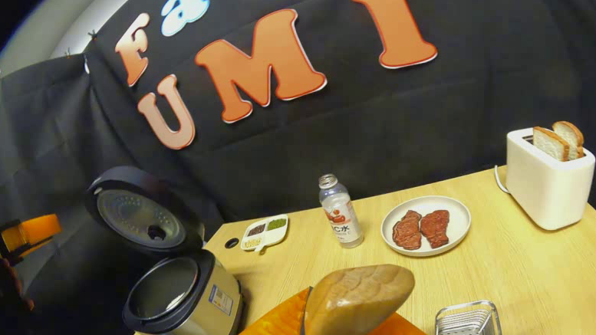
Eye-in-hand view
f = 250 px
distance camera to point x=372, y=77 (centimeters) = 58
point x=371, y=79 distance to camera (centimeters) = 58
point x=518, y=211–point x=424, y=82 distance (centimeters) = 42
